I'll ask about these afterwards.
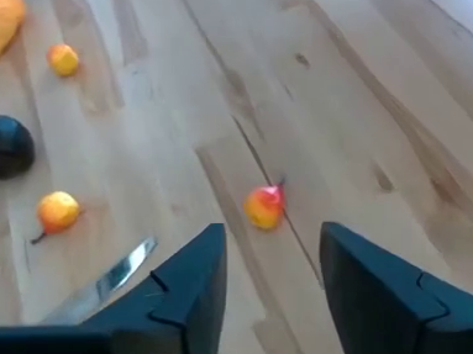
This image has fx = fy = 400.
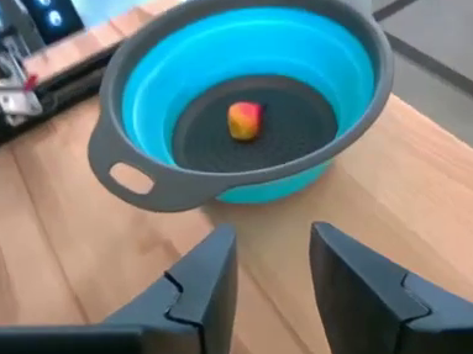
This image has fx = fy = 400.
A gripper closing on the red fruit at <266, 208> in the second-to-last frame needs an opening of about 3.0 centimeters.
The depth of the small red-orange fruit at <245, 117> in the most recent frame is 31.9 centimeters.
